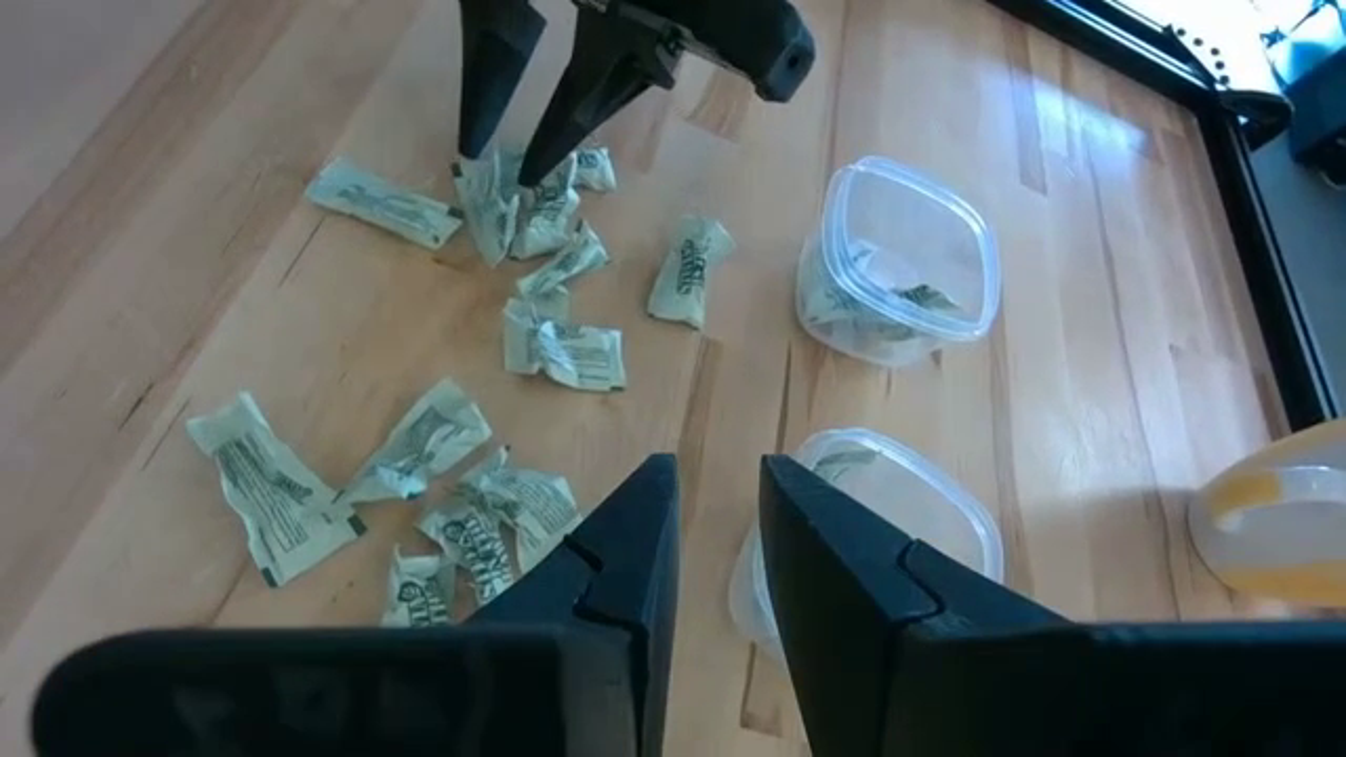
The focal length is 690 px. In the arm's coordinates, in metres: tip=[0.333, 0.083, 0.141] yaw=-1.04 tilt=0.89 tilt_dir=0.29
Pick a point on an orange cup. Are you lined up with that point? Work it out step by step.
Orange cup: at (1273, 516)
Going straight down, the gripper lands at: (574, 630)
Error right in the picture ≈ 0.315 m
Error up in the picture ≈ 0.056 m
Picture right, in the arm's axes = (cos(yaw), sin(yaw)) = (cos(-1.04), sin(-1.04)) = (0.506, -0.862)
Picture up, in the arm's axes = (-sin(yaw), cos(yaw)) = (0.862, 0.506)
Move = error right * picture right + error up * picture up = 0.315 * (0.506, -0.862) + 0.056 * (0.862, 0.506) = (0.208, -0.243) m
Target = tip + move = (0.333, 0.083) + (0.208, -0.243) = (0.541, -0.160) m
Distance to move = sqrt(0.208^2 + (-0.243)^2) = 0.320 m
Lined up (within 0.02 m)? 0.320 >= 0.02, so no
